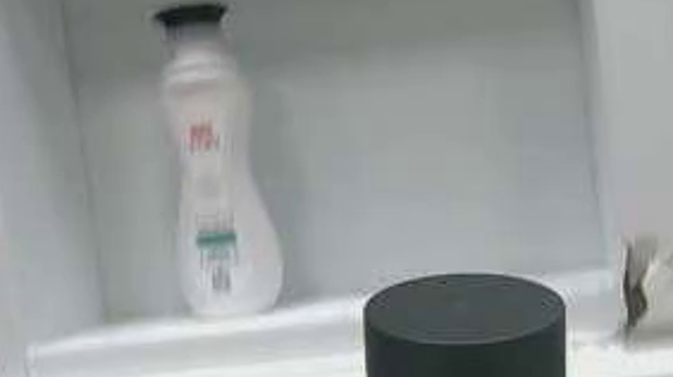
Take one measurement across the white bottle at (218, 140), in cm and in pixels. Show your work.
Real size ~ 15.5 cm
Endpoints: (206, 3), (234, 316)
Apparent size = sqrt((234 - 206)**2 + (316 - 3)**2) = 314 px
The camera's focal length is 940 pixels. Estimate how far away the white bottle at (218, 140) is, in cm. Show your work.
Depth = focal length * real size / apparent size = 940 * 15.5 / 314 = 46.4 cm
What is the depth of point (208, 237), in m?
0.47
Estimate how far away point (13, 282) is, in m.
0.44
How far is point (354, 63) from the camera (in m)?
0.52
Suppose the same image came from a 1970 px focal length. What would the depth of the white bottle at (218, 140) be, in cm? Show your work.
Depth = focal length * real size / apparent size = 1970 * 15.5 / 314 = 97.2 cm
